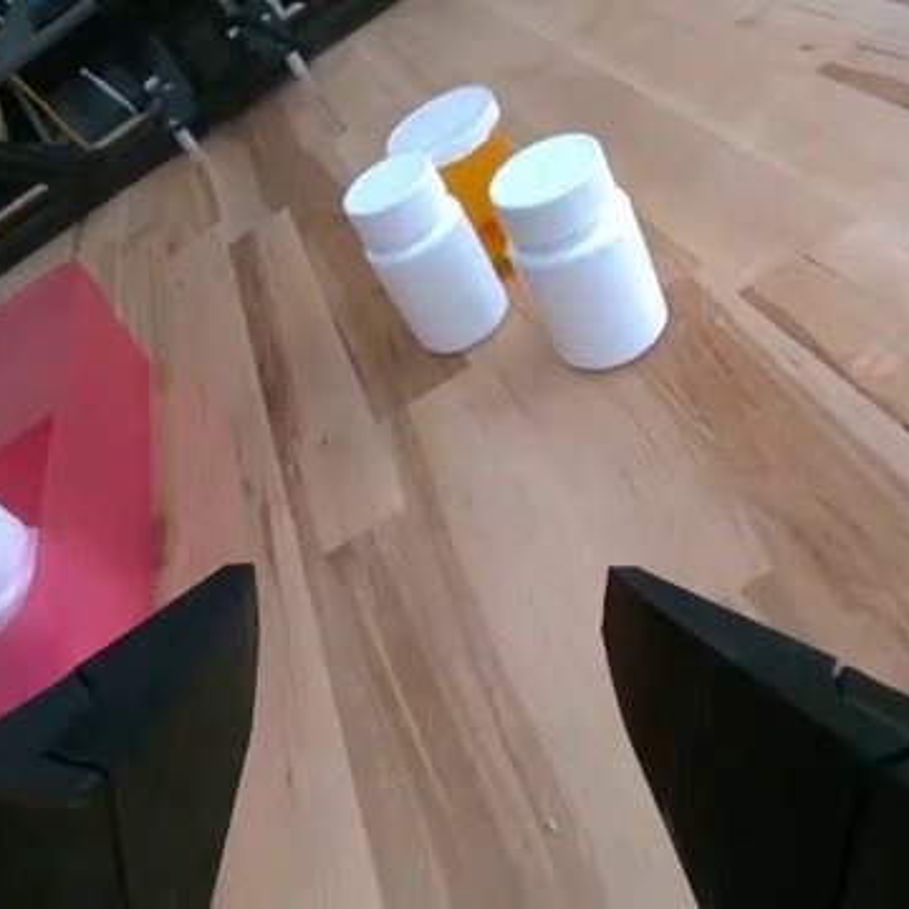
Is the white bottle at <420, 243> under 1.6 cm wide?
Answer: No.
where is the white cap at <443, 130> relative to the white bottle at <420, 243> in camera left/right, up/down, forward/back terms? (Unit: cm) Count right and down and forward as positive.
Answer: [+1.0, -4.7, +1.3]
